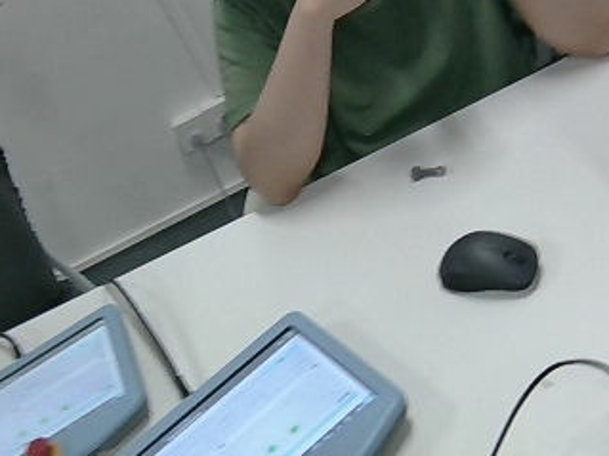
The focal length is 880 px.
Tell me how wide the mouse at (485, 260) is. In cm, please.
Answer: 6.1
